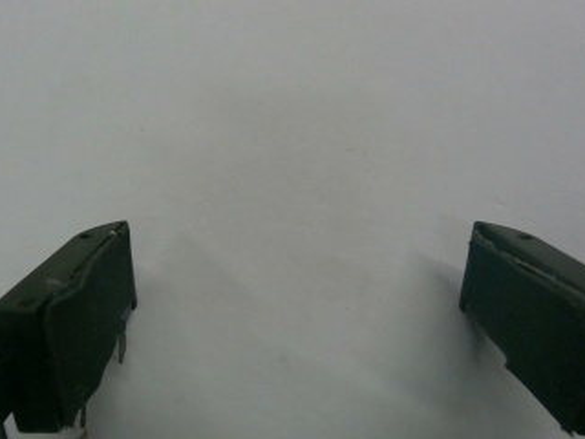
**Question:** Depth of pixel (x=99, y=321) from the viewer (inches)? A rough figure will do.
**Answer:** 3 inches

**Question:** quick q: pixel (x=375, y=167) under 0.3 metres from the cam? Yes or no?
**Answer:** yes

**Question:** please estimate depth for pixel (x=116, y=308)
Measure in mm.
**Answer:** 78 millimetres

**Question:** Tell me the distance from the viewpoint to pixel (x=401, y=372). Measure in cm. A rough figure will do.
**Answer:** 10 centimetres

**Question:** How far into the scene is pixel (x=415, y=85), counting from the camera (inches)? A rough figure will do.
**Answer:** 6 inches

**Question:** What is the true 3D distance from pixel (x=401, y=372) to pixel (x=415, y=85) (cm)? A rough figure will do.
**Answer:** 10 centimetres

